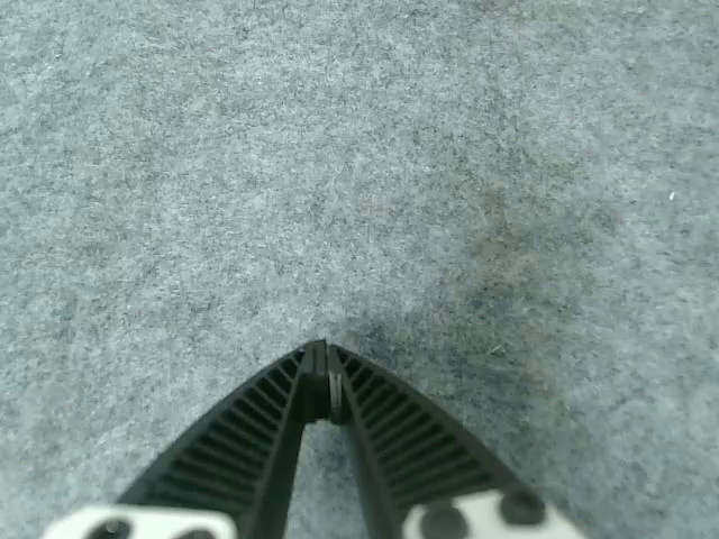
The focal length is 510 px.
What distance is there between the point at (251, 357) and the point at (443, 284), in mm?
68 mm
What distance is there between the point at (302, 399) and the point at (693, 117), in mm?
185 mm
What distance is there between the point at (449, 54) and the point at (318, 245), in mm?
98 mm
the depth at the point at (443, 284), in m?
0.171 m
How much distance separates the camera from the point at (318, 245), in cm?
17.5 cm
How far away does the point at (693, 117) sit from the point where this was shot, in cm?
19.4 cm
